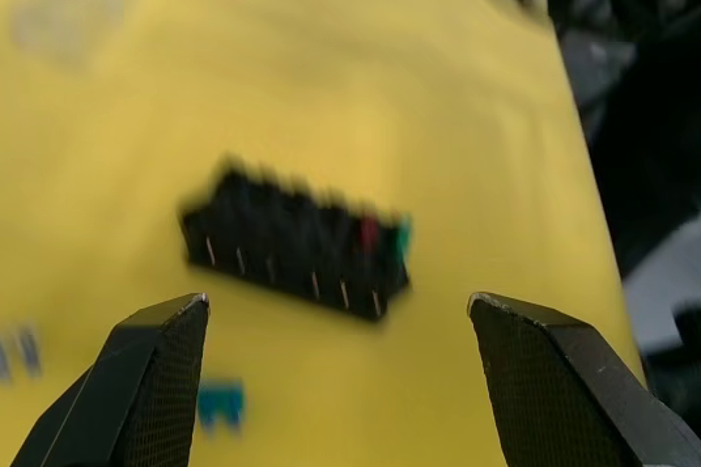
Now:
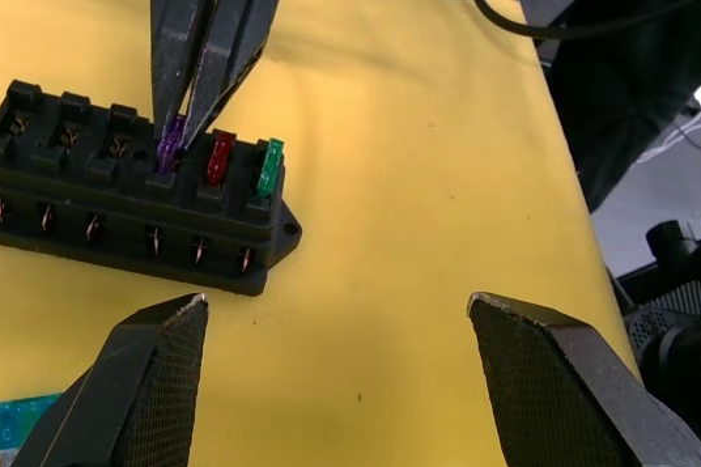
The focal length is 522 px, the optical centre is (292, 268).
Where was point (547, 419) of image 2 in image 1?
on the gripper
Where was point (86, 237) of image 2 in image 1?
[270, 272]
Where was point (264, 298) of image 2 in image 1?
[387, 332]
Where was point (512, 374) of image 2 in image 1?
on the gripper
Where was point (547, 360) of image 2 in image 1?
on the gripper
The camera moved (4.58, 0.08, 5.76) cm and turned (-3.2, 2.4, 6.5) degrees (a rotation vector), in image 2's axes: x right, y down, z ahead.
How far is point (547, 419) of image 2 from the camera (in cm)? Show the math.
Match in image 1: it moves with the camera, so can't triangulate
Estimated depth ≈ 7.2 cm
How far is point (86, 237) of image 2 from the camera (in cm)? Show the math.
Match in image 1: (270, 272)
Lens distortion: small
Without the rotation = (270, 272) rotated by (3.2, -2.4, -6.5) degrees = (247, 247)
Shift in x = 247 - 86 = 161 px
Pixels from centre = 247 - 292 = -45 px
Depth = (focal length × move right - pixels from centre × move ahead) / shift = (522 × 4.58 - (-45) × 5.76) / 161 = (2390.76 - (-259.2)) / 161 = 2649.96 / 161 = 16.5 cm
